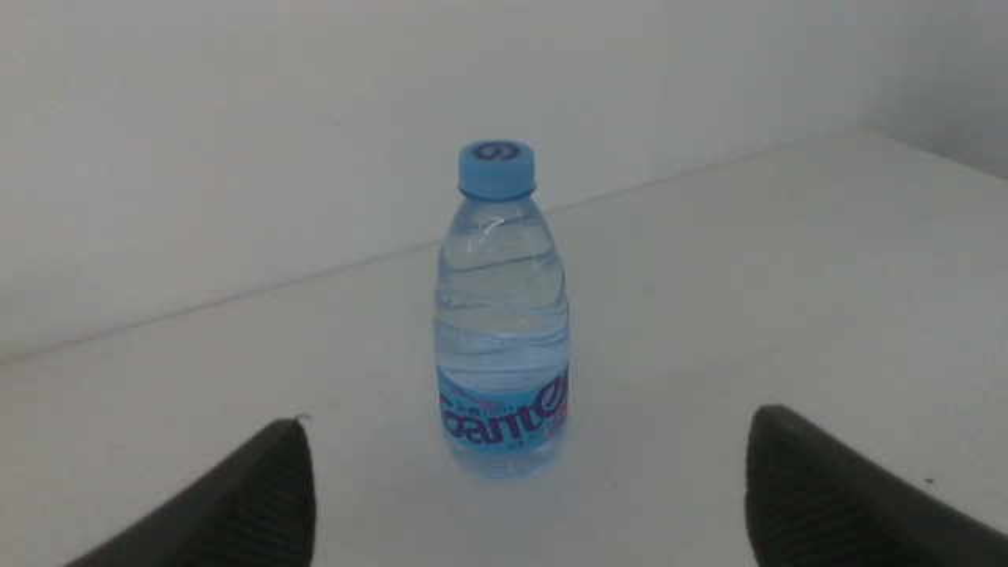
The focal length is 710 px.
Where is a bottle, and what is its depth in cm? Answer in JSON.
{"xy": [500, 312], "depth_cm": 30.2}
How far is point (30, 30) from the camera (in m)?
0.377
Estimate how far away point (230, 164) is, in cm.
46.5
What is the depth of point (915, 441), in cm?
37.9
